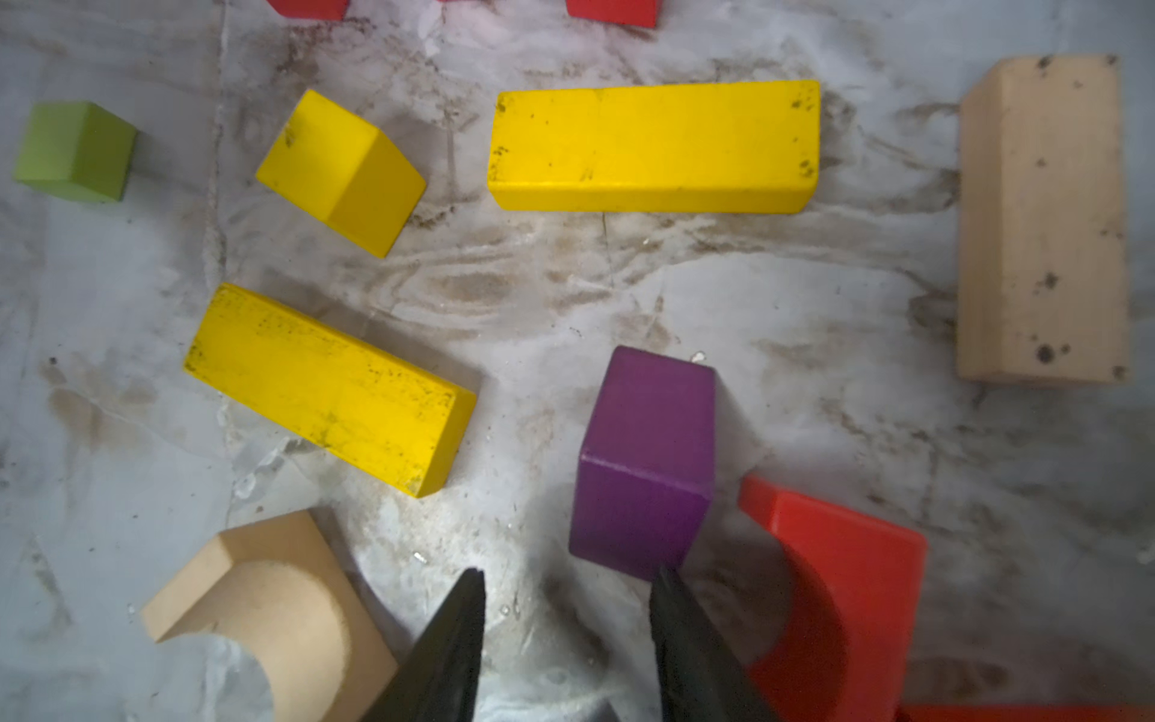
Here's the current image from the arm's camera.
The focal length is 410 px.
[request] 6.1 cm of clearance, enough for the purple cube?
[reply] Yep
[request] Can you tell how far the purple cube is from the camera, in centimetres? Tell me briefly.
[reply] Estimated at 9.0 cm.
